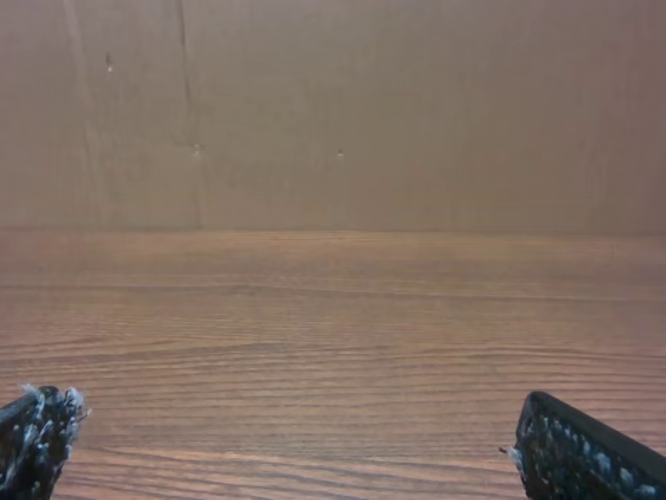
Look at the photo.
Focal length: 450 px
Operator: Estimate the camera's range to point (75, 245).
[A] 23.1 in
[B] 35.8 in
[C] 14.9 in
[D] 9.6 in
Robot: A
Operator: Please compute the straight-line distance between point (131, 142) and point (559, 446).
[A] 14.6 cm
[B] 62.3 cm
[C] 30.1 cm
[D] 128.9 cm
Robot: B
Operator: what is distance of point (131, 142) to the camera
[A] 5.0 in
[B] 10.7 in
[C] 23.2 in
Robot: C
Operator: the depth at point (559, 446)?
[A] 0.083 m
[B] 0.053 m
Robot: A
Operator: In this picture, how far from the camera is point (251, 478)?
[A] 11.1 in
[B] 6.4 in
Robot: A
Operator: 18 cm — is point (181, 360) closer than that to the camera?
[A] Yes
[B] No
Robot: B
